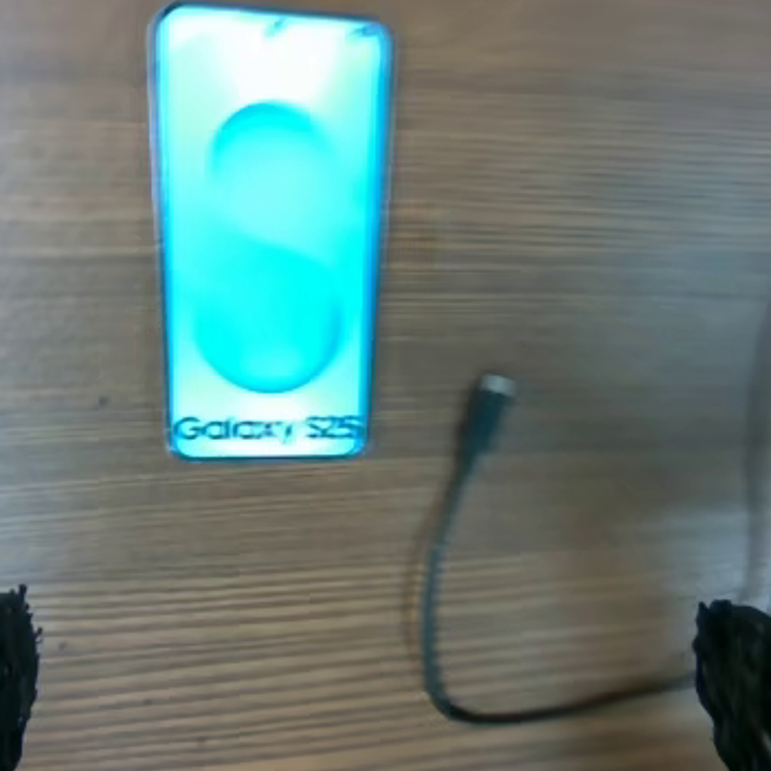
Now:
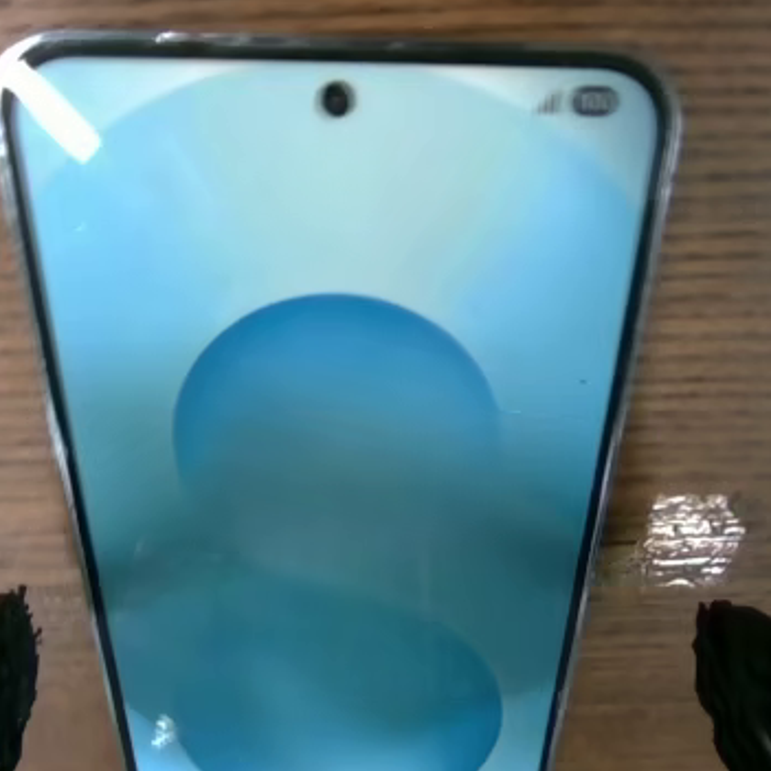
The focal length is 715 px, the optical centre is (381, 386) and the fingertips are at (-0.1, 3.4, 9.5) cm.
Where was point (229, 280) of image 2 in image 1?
[235, 94]
